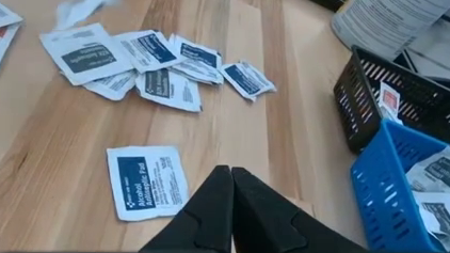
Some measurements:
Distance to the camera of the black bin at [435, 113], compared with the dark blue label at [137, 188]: farther.
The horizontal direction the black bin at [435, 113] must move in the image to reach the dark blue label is left.
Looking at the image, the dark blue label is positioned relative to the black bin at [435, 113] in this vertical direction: down.
